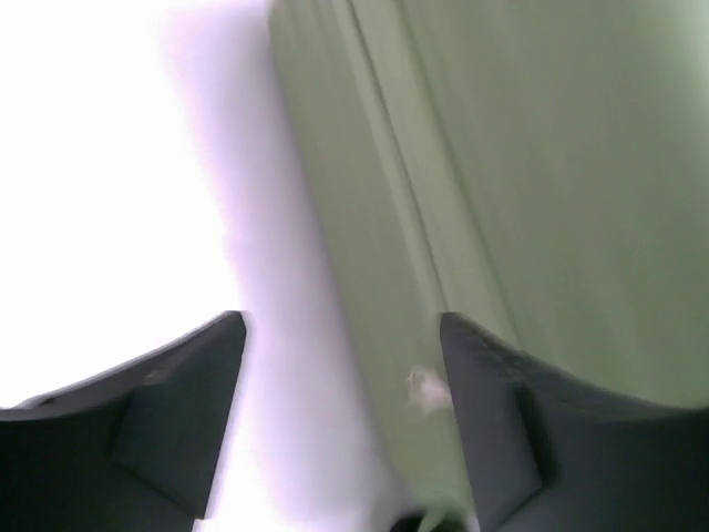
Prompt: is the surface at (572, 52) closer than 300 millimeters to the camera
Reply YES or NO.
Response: YES

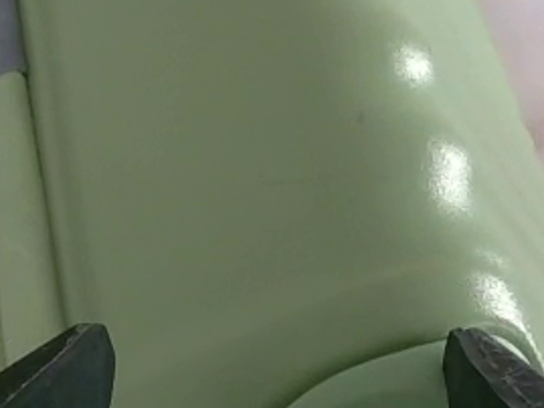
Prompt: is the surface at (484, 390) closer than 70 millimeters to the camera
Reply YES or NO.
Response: NO

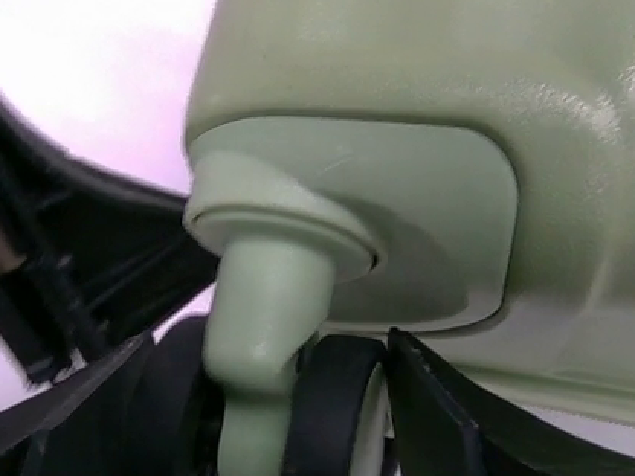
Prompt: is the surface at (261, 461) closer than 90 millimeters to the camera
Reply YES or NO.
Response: NO

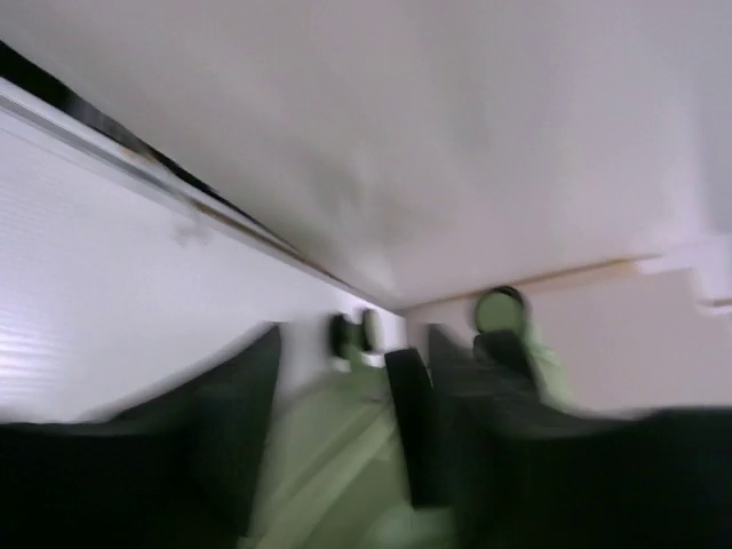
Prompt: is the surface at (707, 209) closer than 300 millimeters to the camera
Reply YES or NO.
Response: NO

